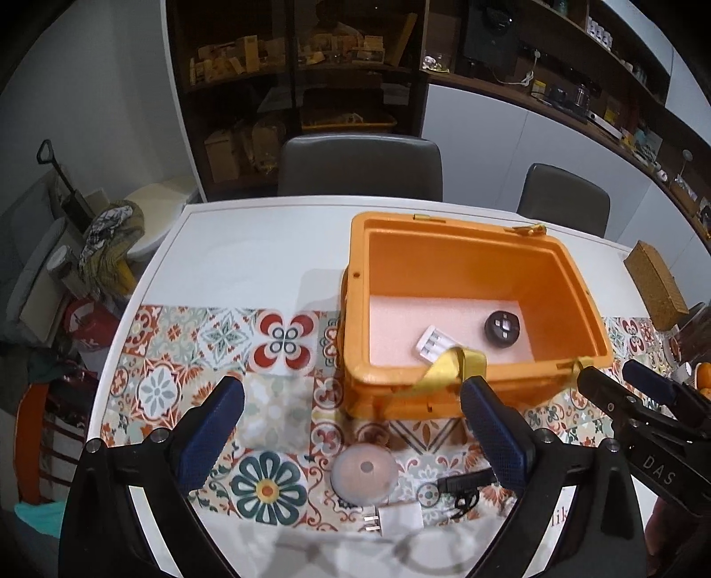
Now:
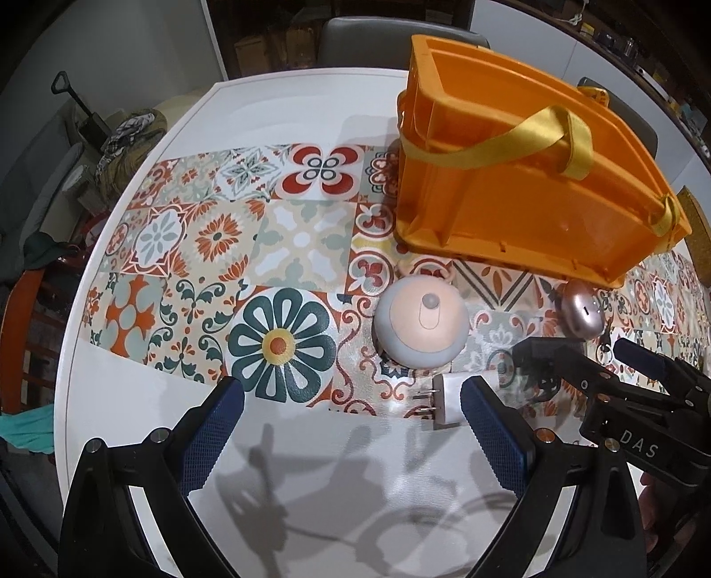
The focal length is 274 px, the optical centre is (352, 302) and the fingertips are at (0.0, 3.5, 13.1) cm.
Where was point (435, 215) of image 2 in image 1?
[371, 400]
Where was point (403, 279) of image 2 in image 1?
[349, 448]
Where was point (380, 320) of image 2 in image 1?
[334, 477]
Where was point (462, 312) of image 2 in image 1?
[391, 468]
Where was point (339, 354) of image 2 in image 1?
[309, 496]
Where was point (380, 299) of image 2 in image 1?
[334, 460]
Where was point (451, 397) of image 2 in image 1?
[385, 522]
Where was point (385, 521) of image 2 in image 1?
out of view
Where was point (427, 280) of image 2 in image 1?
[366, 448]
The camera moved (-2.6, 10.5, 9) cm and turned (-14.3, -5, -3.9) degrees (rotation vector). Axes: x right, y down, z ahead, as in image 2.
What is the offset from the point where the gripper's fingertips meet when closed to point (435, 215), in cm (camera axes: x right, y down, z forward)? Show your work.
Match in image 1: (371, 400)
Lens distortion: too large to triangulate
Depth by eye ≈ 20.8 cm
Right of the camera ≈ 6.8 cm
Down from the camera ≈ -7.1 cm
From the fingertips = (right, down, depth) - fingertips = (6.8, -7.1, 20.8) - (0.0, 3.5, 13.1) = (6.8, -10.6, 7.7) cm
Would closing now pinch that exact spot? no
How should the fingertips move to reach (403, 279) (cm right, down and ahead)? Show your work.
Match in image 1: (349, 448)
Lens distortion: too large to triangulate
Depth by eye ≈ 20.1 cm
Right of the camera = (x - centre x) × depth / focal length = (403 - 352) × 20.1 / 274 = 3.7 cm
Down from the camera = (y - centre y) × depth / focal length = (279 - 302) × 20.1 / 274 = -1.7 cm
From the fingertips = (right, down, depth) - fingertips = (3.7, -1.7, 20.1) - (0.0, 3.5, 13.1) = (3.7, -5.2, 7.0) cm
Would closing now pinch that exact spot? no
